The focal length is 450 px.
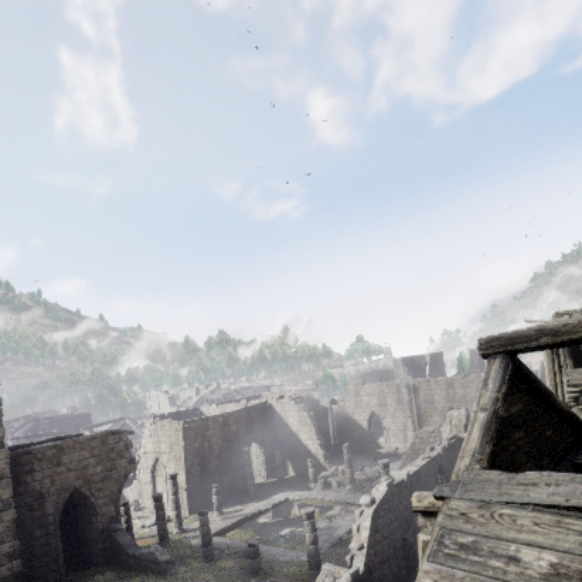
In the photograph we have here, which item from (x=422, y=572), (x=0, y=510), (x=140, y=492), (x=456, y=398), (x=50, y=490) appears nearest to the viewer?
(x=422, y=572)

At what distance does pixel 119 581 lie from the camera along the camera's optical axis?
18568 millimetres

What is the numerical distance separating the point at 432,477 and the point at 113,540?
52.0 feet

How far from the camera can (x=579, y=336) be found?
6815mm

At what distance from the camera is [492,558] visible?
14.7 ft

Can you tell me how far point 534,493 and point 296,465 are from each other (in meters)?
36.8

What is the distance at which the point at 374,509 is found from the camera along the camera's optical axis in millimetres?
16255

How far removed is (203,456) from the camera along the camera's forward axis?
34410mm

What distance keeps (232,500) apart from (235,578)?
16769 millimetres

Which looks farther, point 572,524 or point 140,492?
point 140,492

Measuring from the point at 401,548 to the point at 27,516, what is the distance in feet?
52.9

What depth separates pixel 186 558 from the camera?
73.3 ft

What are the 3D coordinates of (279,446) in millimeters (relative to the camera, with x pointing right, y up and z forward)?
(-969, -14631, 40307)

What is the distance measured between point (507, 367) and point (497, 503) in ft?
9.78

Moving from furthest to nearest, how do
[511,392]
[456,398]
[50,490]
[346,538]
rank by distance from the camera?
[456,398] > [346,538] > [50,490] > [511,392]

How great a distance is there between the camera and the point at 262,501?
31.5 metres

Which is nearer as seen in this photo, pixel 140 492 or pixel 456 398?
pixel 140 492

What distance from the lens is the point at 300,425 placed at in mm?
38902

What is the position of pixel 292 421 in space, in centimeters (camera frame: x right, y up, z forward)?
(21, -1199, 3954)

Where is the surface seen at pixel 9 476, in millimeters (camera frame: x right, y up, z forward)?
(-11388, -7685, 18258)

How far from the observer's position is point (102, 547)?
21.1 meters

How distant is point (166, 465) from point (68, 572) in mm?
12512

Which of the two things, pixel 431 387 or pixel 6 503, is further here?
pixel 431 387
